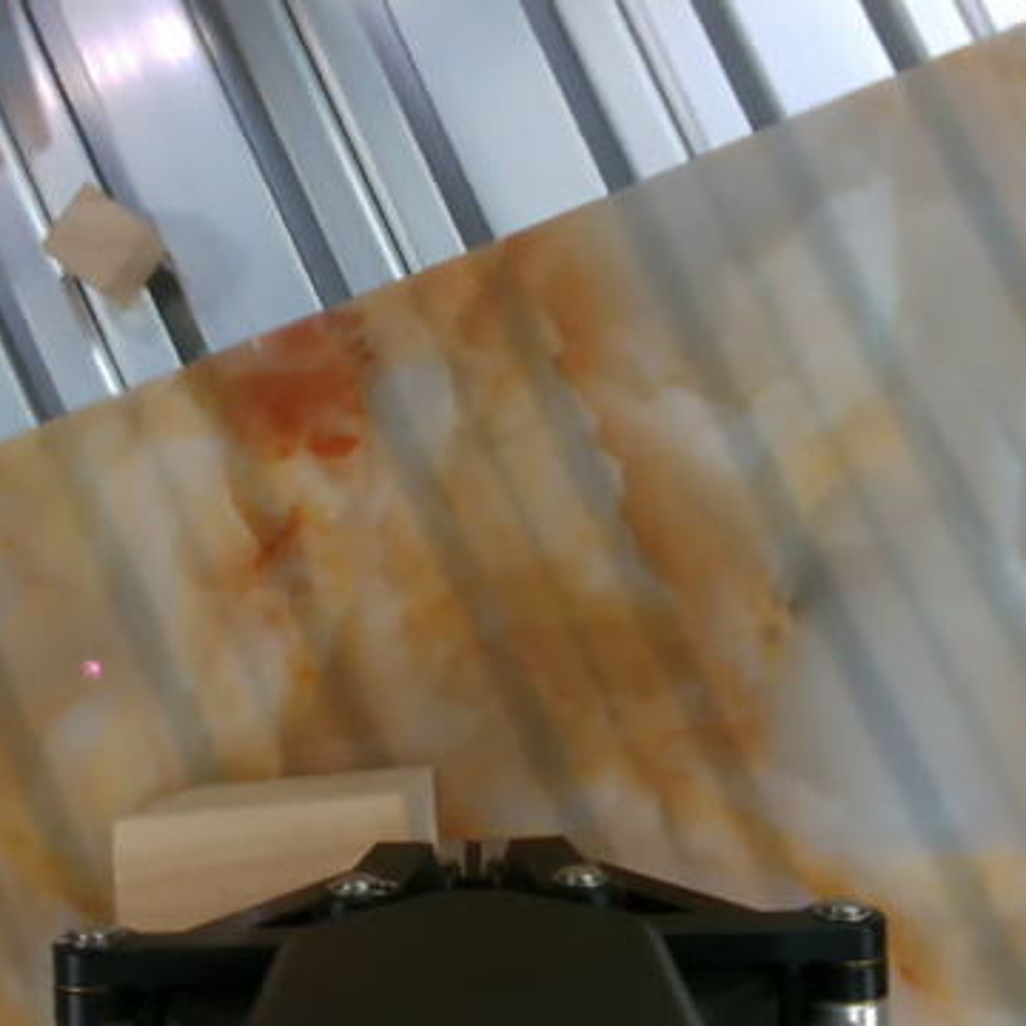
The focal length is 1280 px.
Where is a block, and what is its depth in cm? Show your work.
Pixel: (104, 243)
Opposite edges: (62, 216), (149, 274)
Span in the image = √((149 - 62)² + (274 - 216)²) = 105 px
Actual span ≈ 2.5 cm
Depth = focal length · actual span / span in the image = 1280 · 2.5 / 105 = 30.5 cm
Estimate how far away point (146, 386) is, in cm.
33.2
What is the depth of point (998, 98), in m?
0.332
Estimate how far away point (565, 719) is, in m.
0.324
